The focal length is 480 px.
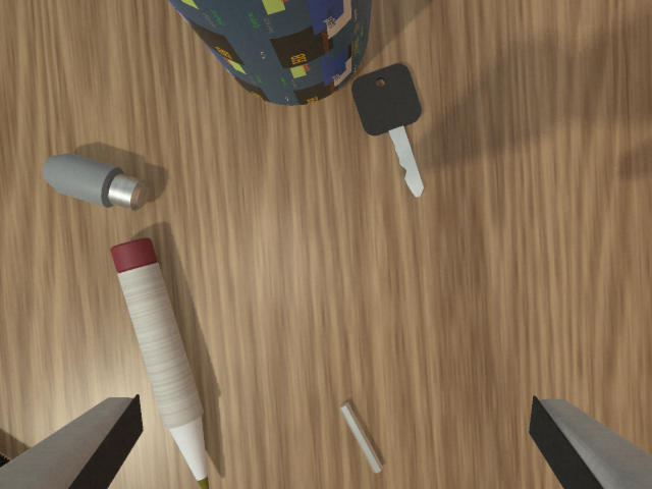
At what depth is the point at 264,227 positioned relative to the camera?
0.215 m

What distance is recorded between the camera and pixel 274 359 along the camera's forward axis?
21.8cm

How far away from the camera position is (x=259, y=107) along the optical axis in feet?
0.697

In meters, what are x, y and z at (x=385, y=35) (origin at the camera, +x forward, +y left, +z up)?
(0.208, -0.026, 0.091)

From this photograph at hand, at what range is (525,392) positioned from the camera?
0.698 feet

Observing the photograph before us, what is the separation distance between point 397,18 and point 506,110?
2.44 inches

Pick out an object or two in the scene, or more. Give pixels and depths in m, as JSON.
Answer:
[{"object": "key", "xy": [390, 113], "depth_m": 0.206}, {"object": "marker", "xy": [162, 349], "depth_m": 0.203}, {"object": "plug", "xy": [95, 181], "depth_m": 0.200}]

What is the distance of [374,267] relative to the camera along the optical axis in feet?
0.700

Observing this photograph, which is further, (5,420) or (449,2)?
(5,420)

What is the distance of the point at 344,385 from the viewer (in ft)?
0.712

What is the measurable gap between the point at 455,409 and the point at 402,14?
17.6 centimetres

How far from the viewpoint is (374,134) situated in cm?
20.8

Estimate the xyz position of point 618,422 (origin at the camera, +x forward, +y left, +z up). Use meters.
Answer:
(0.211, -0.130, -0.079)

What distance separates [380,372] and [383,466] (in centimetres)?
4.4

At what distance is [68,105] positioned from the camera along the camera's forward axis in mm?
217

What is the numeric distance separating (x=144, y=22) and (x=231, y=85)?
0.158 feet
